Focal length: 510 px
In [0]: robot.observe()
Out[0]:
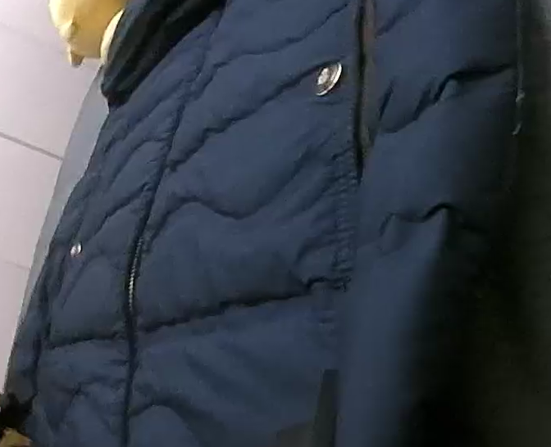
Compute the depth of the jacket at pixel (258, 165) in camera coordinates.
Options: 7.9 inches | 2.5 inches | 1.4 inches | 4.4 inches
7.9 inches
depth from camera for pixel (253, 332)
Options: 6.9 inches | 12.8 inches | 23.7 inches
6.9 inches
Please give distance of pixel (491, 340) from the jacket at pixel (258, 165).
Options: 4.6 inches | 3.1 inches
4.6 inches
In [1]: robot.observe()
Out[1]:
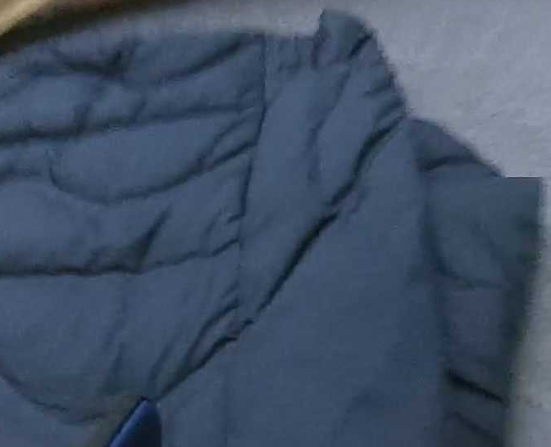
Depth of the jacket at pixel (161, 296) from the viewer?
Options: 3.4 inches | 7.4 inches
7.4 inches
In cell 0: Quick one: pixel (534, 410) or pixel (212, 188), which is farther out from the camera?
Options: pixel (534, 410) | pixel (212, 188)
pixel (212, 188)
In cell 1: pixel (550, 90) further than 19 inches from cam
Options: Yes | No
No
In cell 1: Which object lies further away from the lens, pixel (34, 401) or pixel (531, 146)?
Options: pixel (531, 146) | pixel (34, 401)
pixel (531, 146)
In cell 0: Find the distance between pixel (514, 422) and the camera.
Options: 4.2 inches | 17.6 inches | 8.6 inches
4.2 inches
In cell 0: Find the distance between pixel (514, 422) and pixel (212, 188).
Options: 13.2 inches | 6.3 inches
6.3 inches
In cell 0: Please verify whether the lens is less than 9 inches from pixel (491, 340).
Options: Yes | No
Yes
